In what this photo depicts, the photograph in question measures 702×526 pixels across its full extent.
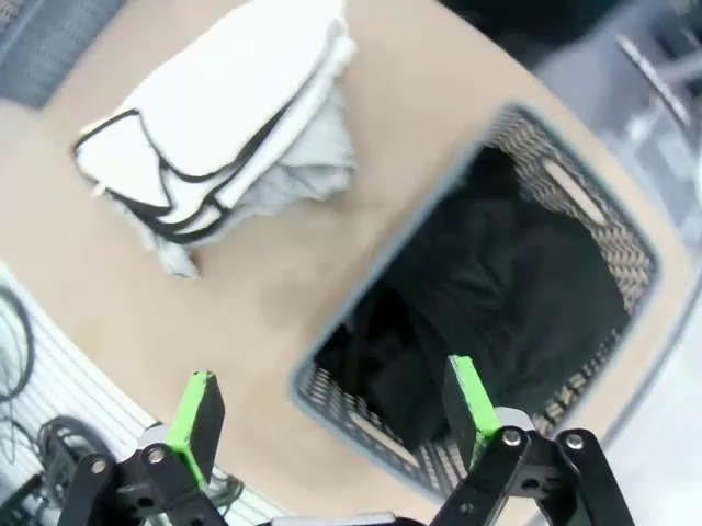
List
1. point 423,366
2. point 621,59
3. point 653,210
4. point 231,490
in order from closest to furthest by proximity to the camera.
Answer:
point 423,366 → point 653,210 → point 231,490 → point 621,59

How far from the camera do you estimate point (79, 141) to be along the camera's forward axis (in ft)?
1.131

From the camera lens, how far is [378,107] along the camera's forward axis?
1.305 feet

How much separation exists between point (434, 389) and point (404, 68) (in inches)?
13.02

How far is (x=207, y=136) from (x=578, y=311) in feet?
1.127

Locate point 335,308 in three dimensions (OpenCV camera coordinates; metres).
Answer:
(-0.016, 0.037, 0.411)

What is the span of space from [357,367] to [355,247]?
0.129m

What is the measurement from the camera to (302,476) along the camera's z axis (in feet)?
1.387

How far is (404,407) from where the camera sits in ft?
1.046

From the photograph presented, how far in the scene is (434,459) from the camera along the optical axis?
1.240 feet

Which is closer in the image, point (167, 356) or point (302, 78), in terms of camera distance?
point (302, 78)

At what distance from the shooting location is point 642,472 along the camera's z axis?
109.4cm

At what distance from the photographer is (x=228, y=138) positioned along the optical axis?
330 mm

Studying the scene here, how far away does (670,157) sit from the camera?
1.273 m

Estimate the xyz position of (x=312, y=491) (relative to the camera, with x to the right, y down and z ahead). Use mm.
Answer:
(-46, 260, 425)

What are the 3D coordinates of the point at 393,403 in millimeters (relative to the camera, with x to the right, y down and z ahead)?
(36, 110, 321)

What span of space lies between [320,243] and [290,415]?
0.191m

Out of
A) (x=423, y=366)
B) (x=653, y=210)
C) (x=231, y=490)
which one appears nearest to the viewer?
(x=423, y=366)

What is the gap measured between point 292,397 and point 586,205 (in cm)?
31.7

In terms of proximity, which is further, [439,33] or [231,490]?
[231,490]

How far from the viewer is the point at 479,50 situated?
0.397m

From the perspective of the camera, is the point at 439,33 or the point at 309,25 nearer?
the point at 309,25

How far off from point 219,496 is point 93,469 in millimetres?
594
